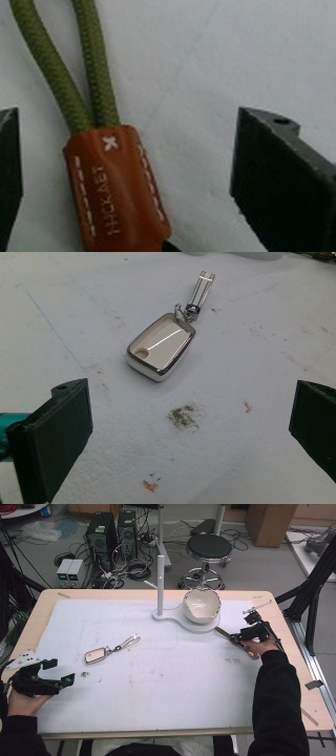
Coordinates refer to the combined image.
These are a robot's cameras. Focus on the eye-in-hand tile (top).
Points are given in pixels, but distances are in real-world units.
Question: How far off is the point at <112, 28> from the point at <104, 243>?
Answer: 69 mm

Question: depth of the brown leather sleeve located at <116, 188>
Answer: 110 mm

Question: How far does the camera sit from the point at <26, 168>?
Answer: 123 mm

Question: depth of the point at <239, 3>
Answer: 144 mm

